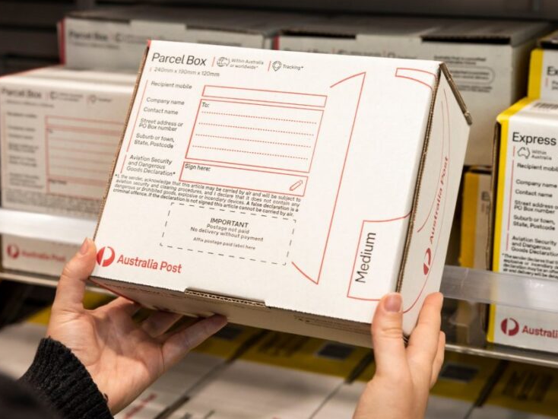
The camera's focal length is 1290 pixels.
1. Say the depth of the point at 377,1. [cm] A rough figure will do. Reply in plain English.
The distance between the lens and the point at 377,1 is 137 cm.
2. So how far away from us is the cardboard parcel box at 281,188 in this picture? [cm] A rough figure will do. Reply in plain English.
From the lens, the cardboard parcel box at 281,188 is about 93 cm away.
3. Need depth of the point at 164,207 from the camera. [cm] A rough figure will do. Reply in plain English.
Relative to the camera, the point at 164,207 sits at a depth of 96 cm.
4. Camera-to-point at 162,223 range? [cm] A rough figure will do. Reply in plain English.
The point at 162,223 is at a depth of 95 cm.
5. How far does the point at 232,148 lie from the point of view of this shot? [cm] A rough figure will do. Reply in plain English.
The camera is separated from the point at 232,148 by 95 cm.
